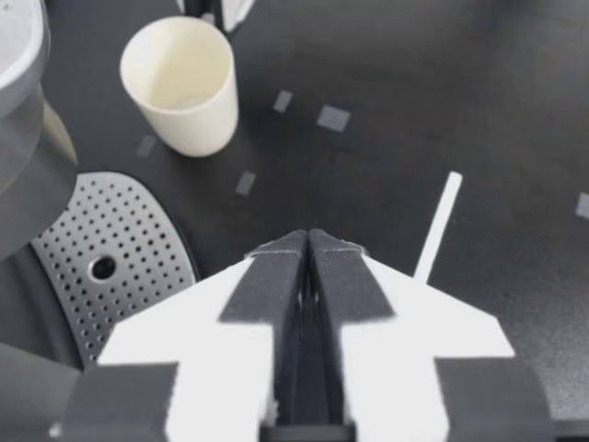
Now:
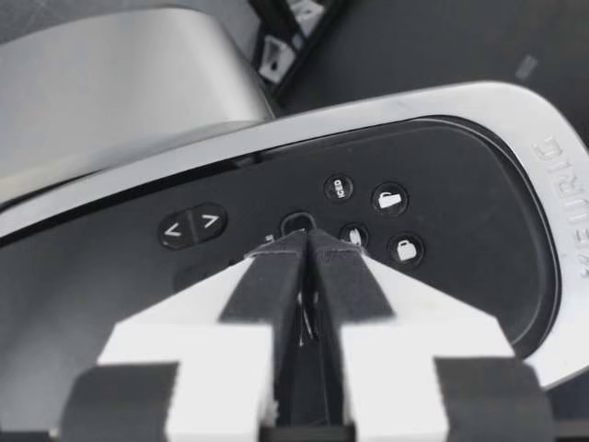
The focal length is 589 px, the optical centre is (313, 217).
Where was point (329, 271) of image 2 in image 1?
on the gripper
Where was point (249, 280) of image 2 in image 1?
on the gripper
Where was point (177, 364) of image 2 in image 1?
on the gripper
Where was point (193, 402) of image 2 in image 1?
on the gripper
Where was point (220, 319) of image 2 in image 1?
on the gripper
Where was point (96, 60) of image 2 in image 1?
out of view
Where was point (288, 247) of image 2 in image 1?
on the gripper
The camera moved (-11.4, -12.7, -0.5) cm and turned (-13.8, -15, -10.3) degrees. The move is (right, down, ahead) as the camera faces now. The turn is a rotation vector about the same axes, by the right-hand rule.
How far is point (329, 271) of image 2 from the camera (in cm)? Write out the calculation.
Same point in image 1: it moves with the camera, so can't triangulate
Estimated depth ≈ 9.2 cm
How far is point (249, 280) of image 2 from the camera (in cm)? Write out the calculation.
Same point in image 1: it moves with the camera, so can't triangulate
Estimated depth ≈ 8.7 cm
